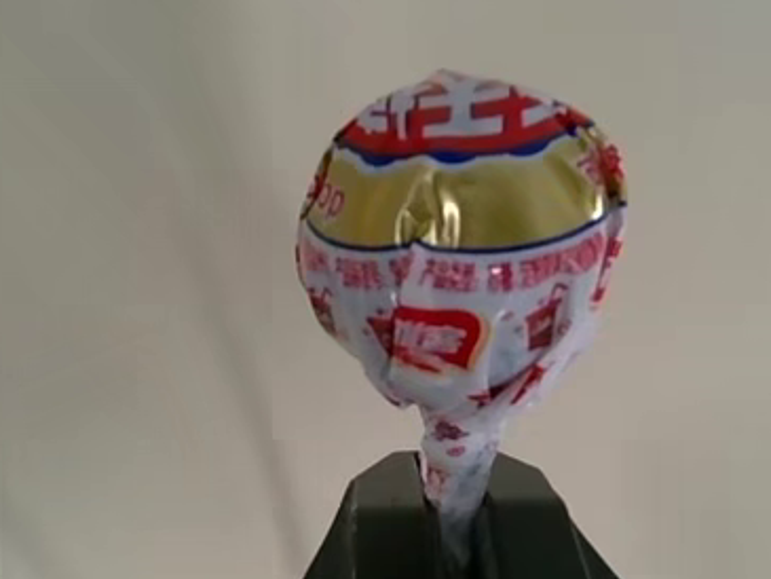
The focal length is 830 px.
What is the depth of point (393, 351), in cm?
7.4
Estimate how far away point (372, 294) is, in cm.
7.4
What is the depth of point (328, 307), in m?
0.077
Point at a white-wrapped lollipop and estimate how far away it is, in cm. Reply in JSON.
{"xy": [455, 248], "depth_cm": 7.1}
